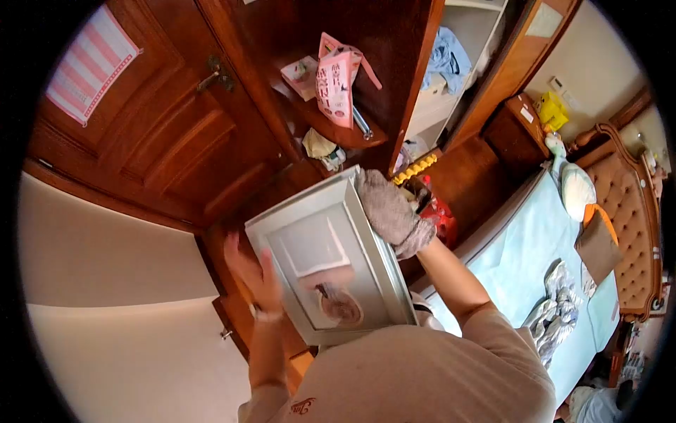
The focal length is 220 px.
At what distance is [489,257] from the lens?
80.6 centimetres

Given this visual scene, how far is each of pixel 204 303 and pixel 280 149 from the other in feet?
3.73

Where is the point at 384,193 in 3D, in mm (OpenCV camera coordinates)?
(50, -44, 291)

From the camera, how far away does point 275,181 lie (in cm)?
158.5

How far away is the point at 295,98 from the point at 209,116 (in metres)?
0.40

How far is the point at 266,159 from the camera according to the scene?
4.238 feet

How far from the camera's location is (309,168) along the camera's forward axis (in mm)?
1622

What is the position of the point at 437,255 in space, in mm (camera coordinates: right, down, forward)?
(128, 43, 290)

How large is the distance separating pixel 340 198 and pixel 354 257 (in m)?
0.10

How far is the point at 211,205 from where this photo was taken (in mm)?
1339

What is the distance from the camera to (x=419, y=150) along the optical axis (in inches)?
54.50

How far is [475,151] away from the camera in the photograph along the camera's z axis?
158.8 cm

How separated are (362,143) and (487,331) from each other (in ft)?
2.21

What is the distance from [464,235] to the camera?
1152 millimetres

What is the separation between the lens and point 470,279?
0.988 feet

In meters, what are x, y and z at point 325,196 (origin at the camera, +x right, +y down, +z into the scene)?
(-0.037, -0.047, 0.343)

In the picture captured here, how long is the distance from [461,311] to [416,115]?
0.84m

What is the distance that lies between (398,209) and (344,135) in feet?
1.75
